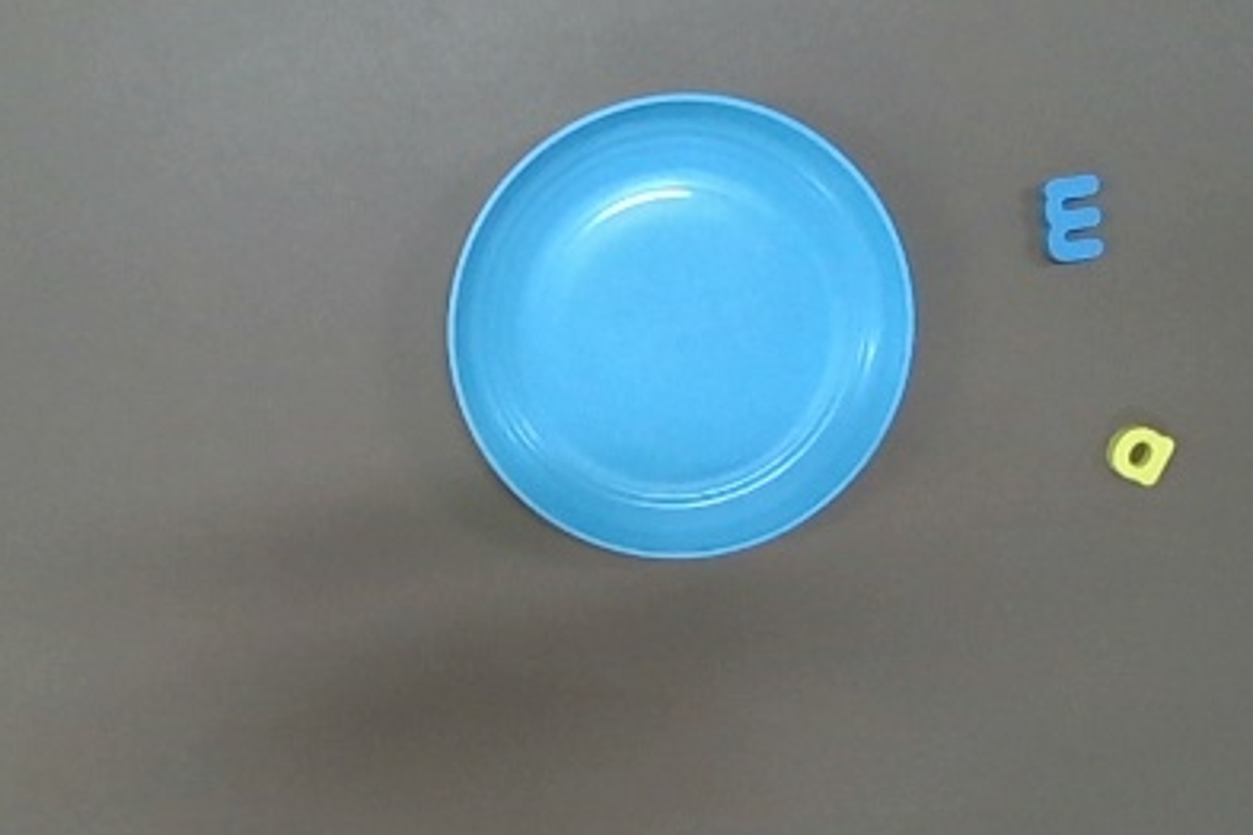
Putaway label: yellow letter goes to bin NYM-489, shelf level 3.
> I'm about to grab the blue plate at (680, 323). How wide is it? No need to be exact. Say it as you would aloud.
twenty centimetres
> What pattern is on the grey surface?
none, it's plain
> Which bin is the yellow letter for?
bin NYM-489
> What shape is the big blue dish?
round
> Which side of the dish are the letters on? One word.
right
